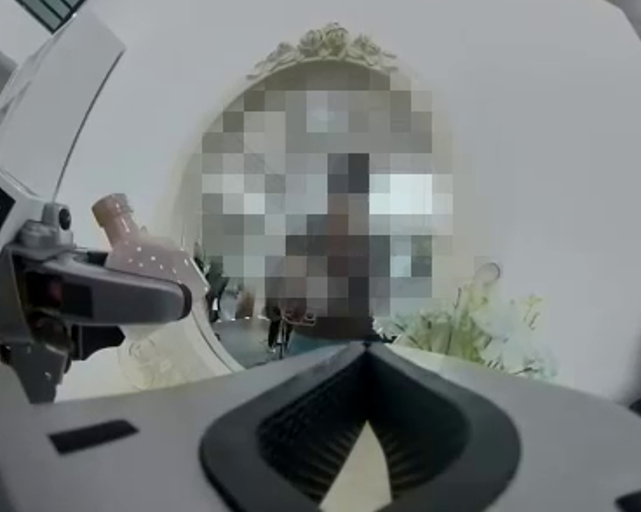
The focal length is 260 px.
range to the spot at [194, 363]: 16.4 in
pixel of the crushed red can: not in view
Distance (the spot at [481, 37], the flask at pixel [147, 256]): 25.1 in
